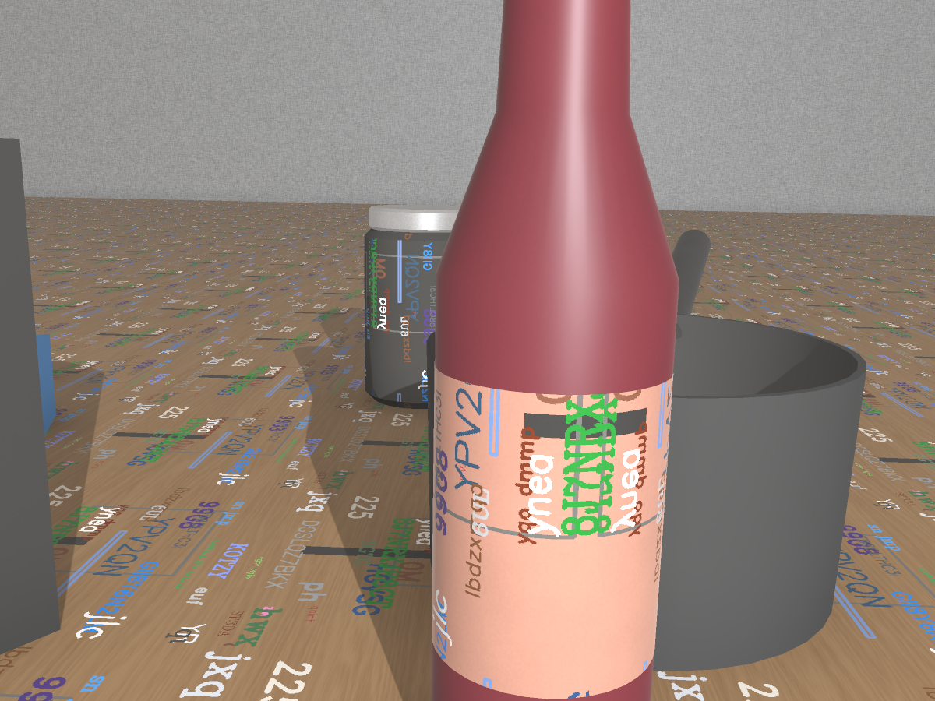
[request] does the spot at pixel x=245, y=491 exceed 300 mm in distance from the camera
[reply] yes
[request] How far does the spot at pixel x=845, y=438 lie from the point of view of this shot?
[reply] 307 mm
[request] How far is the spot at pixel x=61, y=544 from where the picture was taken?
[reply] 385 mm
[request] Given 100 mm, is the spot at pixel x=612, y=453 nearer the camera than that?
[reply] no
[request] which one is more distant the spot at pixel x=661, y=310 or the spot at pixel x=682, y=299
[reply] the spot at pixel x=682, y=299
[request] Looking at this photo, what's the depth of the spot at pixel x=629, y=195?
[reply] 200 mm
